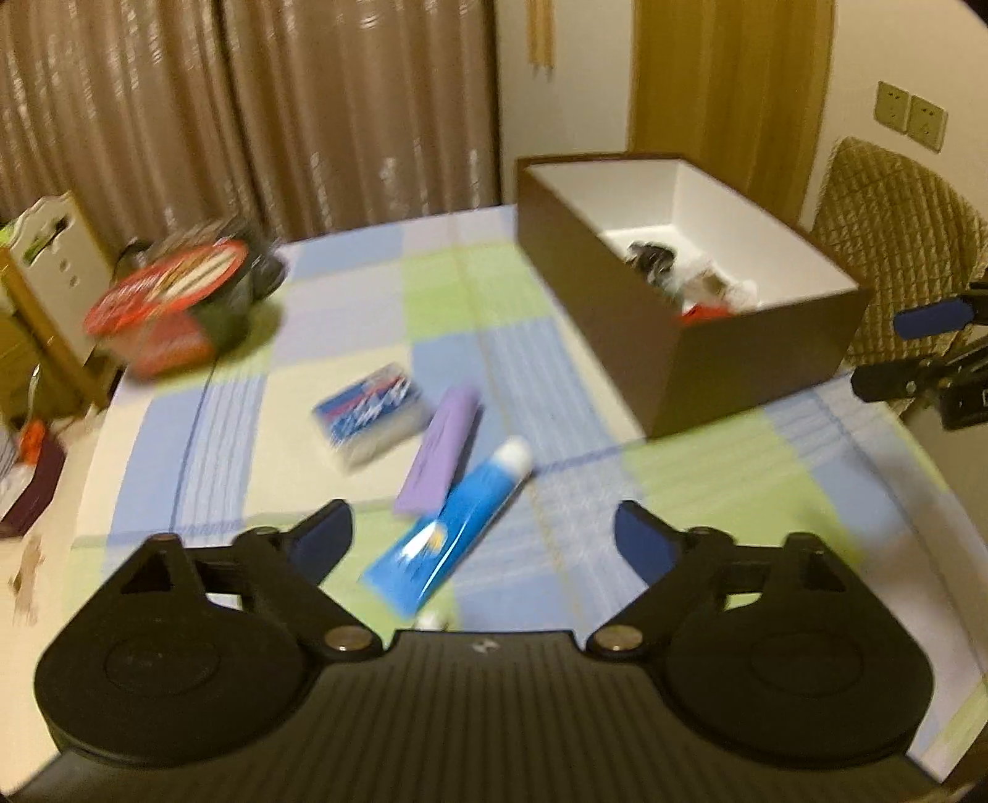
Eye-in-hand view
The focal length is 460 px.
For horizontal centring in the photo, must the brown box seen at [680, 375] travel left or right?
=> left
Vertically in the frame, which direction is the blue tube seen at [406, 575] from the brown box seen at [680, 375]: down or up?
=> down
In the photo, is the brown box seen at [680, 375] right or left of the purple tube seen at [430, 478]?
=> right
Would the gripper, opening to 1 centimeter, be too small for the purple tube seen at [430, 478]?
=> yes
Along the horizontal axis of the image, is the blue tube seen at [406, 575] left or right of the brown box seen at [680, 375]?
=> left
